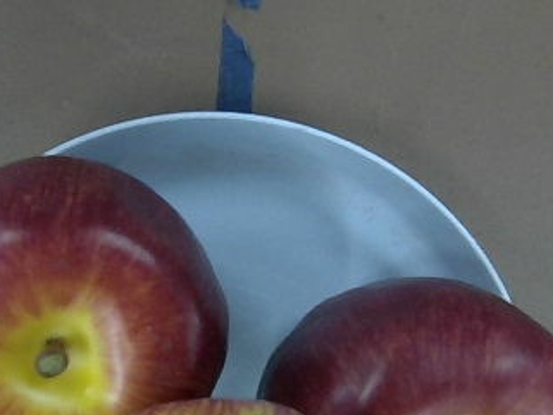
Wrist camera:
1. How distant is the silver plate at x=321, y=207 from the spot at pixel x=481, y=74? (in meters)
About 0.06m
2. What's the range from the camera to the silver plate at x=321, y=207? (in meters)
About 0.23m
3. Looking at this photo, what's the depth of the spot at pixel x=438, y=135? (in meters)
About 0.24m
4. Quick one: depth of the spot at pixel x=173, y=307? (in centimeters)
About 17cm
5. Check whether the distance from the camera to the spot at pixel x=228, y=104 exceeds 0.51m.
No
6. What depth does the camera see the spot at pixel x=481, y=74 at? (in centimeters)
About 24cm
